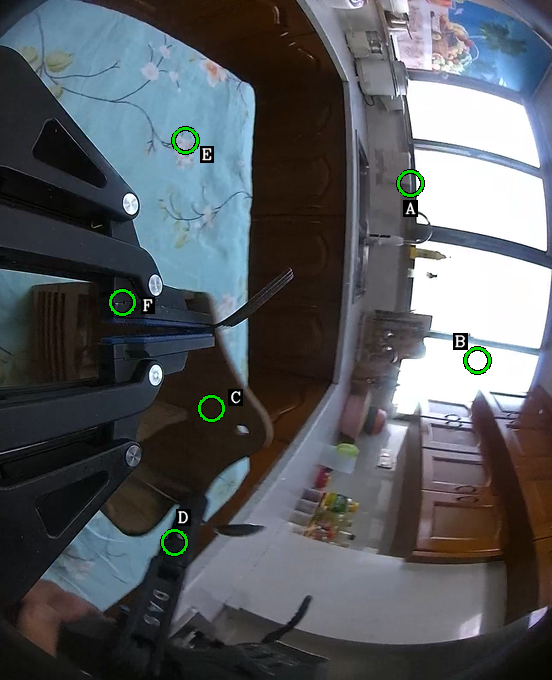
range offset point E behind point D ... 12.3 cm
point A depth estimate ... 119.6 cm
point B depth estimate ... 142.8 cm
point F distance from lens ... 6.6 cm
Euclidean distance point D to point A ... 171.8 cm
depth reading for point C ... 14.1 cm
